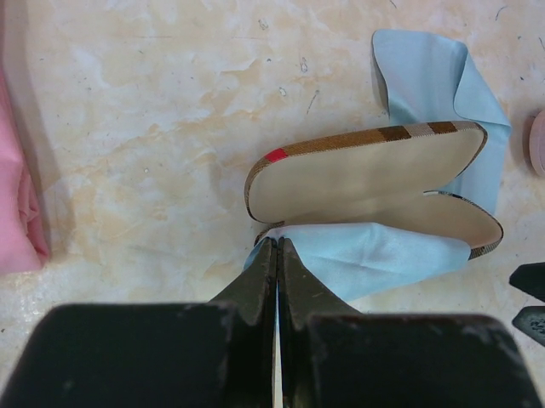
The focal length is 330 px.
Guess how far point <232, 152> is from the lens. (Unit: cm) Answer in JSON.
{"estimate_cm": 21.4}
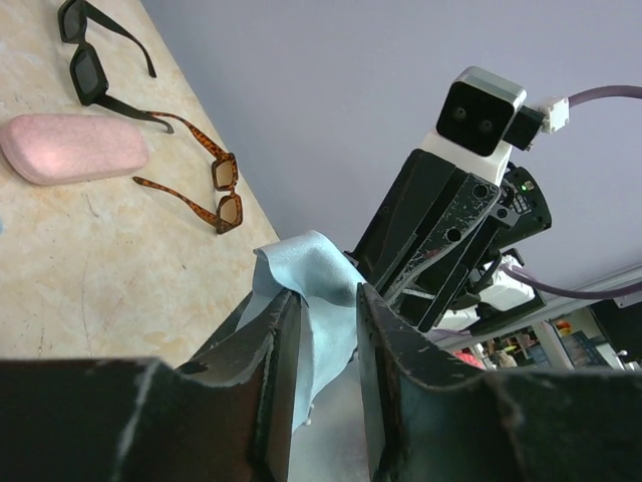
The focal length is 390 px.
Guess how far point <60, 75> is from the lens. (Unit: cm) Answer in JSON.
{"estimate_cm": 43.2}
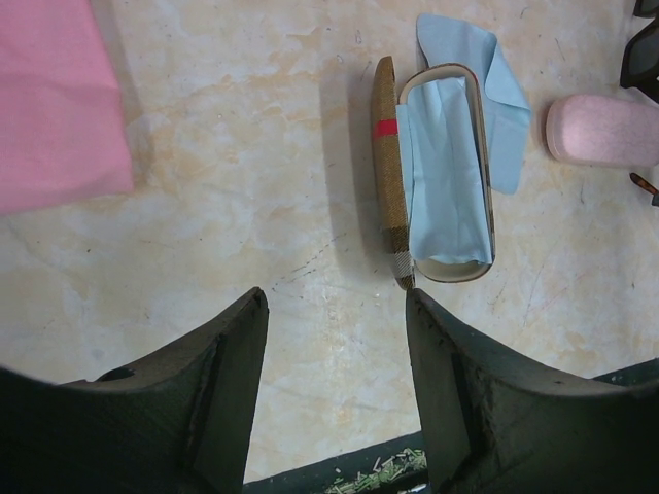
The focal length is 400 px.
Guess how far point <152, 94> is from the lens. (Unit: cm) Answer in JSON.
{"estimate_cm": 24.7}
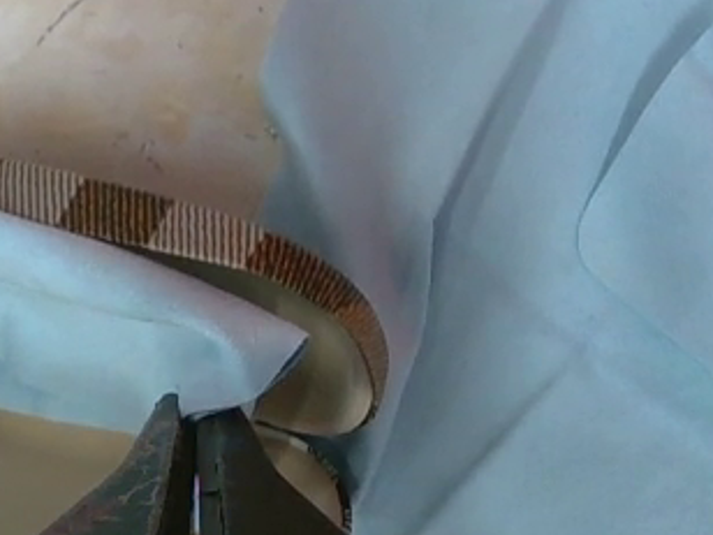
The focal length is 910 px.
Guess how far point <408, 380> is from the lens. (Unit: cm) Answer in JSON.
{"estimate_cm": 18.3}
